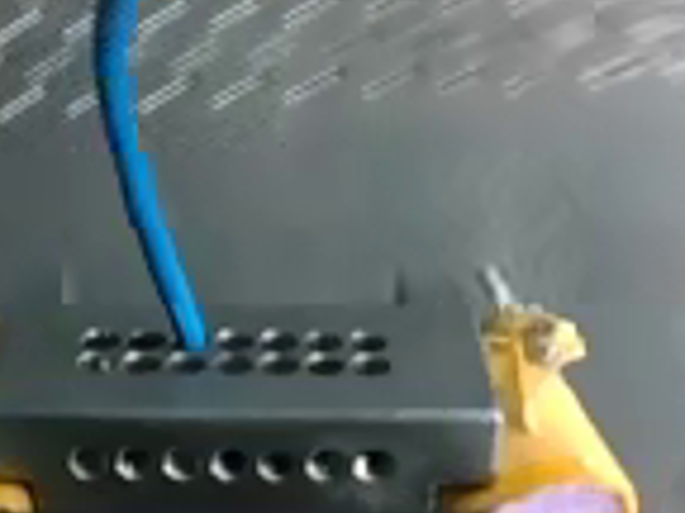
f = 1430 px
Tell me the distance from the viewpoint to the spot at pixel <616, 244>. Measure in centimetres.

40.9 centimetres

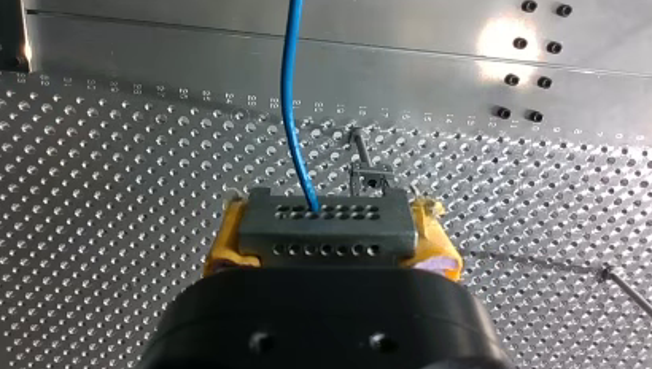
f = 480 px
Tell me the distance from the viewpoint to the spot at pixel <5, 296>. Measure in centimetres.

52.8 centimetres

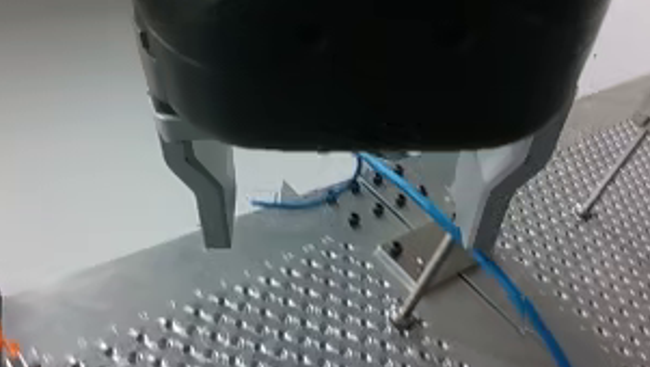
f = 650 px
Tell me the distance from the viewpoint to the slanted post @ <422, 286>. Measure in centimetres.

44.1 centimetres

